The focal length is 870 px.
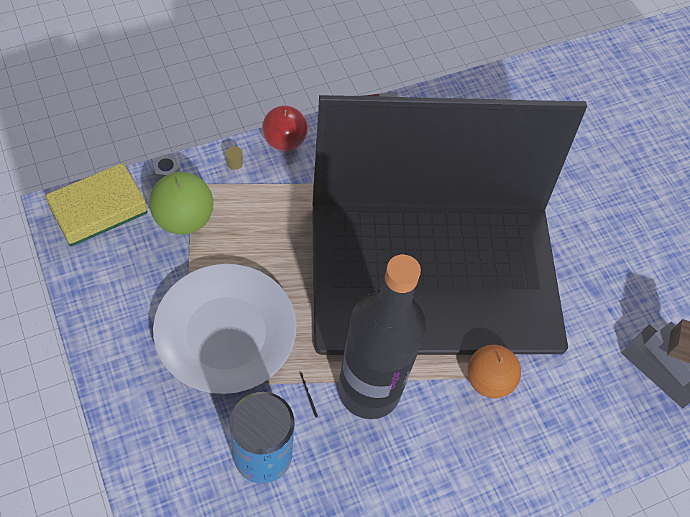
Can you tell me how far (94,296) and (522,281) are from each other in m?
0.535

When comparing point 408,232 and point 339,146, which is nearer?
point 339,146

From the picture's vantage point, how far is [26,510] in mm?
1555

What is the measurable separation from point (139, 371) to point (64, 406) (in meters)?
0.710

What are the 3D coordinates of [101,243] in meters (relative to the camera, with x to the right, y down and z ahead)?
(-0.309, -0.019, 1.101)

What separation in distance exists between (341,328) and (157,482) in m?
0.276

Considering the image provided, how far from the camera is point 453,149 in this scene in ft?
3.471

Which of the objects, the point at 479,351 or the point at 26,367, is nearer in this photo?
the point at 479,351

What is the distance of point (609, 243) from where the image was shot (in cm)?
115.9

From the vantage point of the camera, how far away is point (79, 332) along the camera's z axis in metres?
1.040

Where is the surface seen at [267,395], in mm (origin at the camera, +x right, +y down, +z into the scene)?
(-80, 141, 892)

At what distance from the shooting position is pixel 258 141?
1196mm

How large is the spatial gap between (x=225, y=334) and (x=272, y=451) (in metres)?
0.218

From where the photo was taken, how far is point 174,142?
6.452 feet

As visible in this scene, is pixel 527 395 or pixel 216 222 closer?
pixel 527 395

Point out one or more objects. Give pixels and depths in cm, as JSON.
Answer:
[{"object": "laptop", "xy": [442, 215], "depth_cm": 114.2}, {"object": "sponge", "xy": [96, 204], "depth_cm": 109.4}]

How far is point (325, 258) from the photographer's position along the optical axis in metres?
1.098

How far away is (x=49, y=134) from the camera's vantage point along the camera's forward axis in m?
1.951
